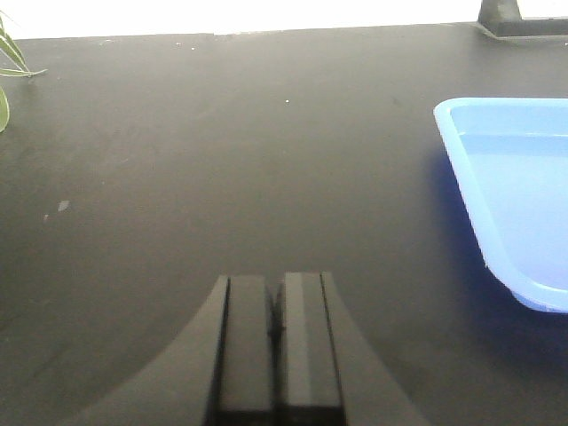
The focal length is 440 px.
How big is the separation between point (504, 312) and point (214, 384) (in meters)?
0.242

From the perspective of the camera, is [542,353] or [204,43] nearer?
[542,353]

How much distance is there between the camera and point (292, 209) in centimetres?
35.1

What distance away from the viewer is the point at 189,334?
8.7 cm

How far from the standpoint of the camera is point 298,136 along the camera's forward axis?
448mm

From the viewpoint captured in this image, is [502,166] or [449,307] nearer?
[449,307]

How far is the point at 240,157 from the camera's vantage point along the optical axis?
1.371ft

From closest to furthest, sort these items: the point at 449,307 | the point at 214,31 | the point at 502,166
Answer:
the point at 449,307
the point at 502,166
the point at 214,31

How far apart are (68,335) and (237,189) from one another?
169mm

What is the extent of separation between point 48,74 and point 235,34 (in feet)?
0.971

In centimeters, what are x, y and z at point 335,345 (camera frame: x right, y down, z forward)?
(1.1, 2.9, 8.5)

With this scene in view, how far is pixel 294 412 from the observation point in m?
0.072

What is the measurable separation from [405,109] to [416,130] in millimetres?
49

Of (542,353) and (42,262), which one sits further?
(42,262)

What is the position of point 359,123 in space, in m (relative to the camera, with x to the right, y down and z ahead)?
(0.088, -0.074, 0.461)

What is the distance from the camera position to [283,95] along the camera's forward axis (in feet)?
1.746

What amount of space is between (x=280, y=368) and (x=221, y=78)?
0.542m

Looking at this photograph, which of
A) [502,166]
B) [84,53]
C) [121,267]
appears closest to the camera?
[121,267]

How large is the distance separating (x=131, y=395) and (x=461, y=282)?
0.256m

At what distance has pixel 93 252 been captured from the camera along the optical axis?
31.9cm

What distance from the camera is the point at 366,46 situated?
0.658 m

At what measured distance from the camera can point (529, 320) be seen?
0.842ft

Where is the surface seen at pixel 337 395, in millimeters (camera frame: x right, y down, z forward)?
(10, 33, 72)
